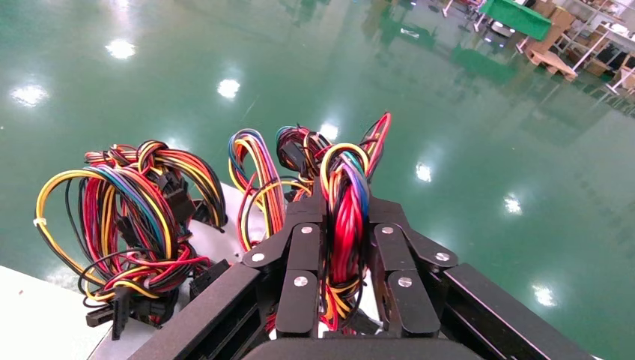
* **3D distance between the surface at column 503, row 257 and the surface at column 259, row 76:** 1.97 m
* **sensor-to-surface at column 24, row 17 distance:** 1.87 m
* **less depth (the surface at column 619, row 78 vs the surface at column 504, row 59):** the surface at column 504, row 59
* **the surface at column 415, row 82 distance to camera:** 3.24 m
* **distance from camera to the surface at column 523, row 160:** 2.78 m
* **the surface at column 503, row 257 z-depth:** 1.88 m
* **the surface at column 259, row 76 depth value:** 2.34 m
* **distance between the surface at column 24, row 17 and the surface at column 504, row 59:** 5.50 m
